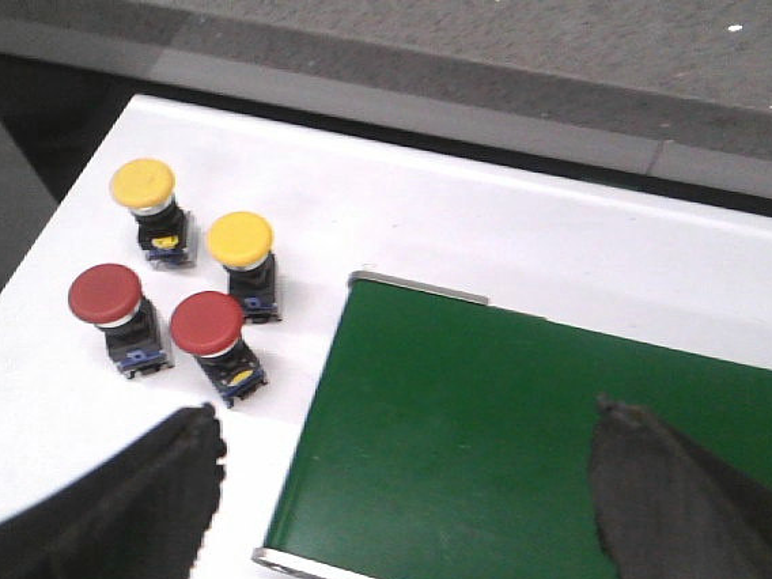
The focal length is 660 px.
Give me the depth of the yellow button at pixel [239, 237].
A. 125 mm
B. 71 mm
C. 382 mm
D. 218 mm
C

Width of the yellow button at pixel [239, 237] please.
A. 19 mm
B. 37 mm
B

